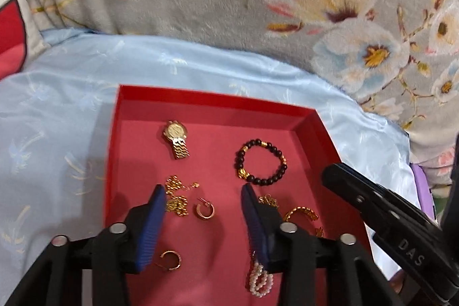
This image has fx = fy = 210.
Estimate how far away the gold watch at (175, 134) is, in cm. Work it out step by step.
Real size ≈ 3.8 cm
Endpoints: (174, 120), (177, 158)
Apparent size = √((177 − 174)² + (158 − 120)²) = 38 px
Depth = focal length × real size ÷ apparent size = 210 × 3.8 ÷ 38 = 21.0 cm
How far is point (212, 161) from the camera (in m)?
0.211
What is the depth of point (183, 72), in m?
0.269
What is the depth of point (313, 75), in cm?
33.3
